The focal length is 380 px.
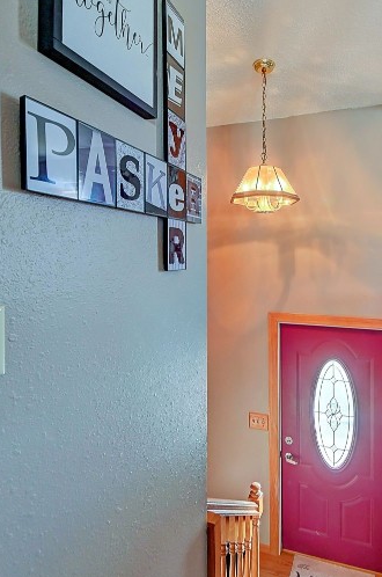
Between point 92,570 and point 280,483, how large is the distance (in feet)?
8.58

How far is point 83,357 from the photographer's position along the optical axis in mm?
842

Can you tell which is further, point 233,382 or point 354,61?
point 233,382

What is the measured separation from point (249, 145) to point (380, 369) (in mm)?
2023

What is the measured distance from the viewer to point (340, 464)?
2.88 m

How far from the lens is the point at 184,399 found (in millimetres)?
1261

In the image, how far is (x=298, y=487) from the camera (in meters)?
3.05

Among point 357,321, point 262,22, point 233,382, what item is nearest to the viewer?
point 262,22

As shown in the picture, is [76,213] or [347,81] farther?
[347,81]

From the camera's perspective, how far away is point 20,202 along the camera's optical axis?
678 mm

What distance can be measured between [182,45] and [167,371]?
1.00m

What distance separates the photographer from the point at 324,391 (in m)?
2.94

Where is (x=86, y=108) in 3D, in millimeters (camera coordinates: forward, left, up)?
(822, 215, 378)

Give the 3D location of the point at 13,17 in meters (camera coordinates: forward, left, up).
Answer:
(0.65, 0.29, 0.45)

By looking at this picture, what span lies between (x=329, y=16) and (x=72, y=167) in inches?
63.4

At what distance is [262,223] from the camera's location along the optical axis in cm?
306

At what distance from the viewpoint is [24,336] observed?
2.30ft

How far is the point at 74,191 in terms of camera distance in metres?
0.77

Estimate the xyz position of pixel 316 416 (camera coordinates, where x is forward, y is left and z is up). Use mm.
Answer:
(2976, -1001, -1007)

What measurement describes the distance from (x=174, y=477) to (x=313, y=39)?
6.77ft

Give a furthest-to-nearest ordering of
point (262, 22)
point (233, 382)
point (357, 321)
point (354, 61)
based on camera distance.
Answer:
point (233, 382) > point (357, 321) > point (354, 61) > point (262, 22)

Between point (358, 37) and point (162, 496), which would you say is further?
point (358, 37)

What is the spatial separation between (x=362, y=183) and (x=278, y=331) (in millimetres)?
1309
